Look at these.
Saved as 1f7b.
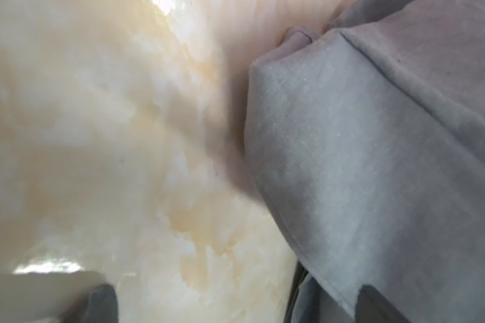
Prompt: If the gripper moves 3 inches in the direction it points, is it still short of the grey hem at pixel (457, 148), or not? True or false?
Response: False.

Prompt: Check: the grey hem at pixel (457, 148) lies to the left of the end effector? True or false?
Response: False.

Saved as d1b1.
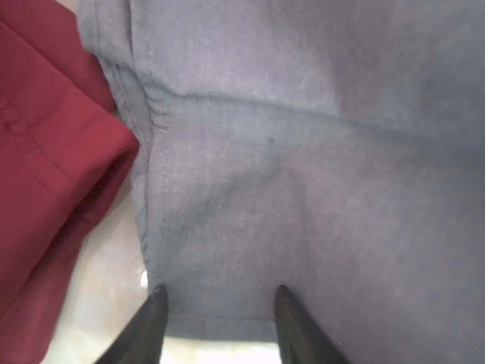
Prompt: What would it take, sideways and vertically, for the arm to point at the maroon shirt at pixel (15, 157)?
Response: Left by 2.8 inches / up by 2.5 inches.

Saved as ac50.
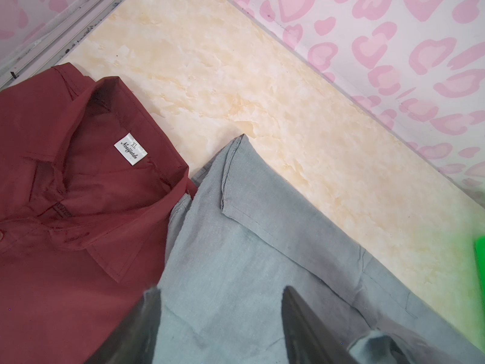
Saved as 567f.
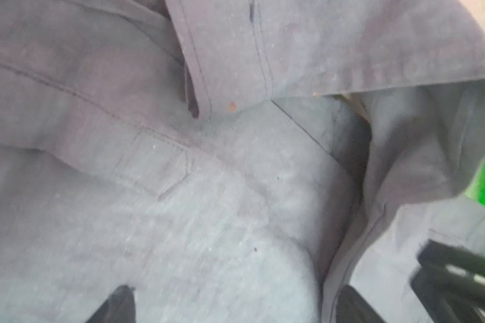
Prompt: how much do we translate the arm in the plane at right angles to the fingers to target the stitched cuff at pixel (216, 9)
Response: Left by 0.2 inches / up by 3.1 inches.

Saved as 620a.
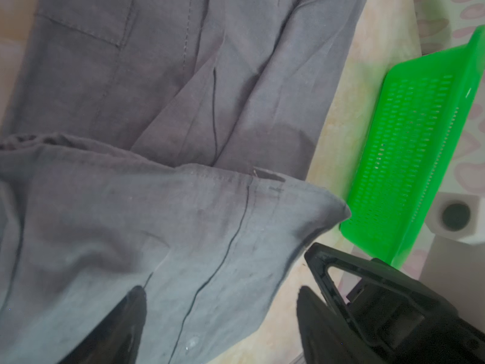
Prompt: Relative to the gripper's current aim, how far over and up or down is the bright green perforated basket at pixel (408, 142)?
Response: Right by 11.4 inches / up by 0.0 inches.

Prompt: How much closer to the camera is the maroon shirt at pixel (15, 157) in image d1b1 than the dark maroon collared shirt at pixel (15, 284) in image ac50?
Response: 4.2 inches.

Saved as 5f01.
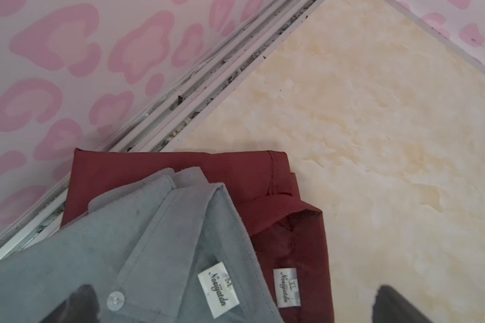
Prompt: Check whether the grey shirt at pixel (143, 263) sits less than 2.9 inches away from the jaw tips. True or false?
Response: False.

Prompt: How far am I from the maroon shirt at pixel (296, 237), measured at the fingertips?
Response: 8.5 inches.

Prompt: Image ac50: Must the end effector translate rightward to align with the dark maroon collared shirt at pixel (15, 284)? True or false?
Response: False.

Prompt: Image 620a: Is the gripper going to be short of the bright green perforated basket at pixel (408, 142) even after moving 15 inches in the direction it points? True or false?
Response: False.

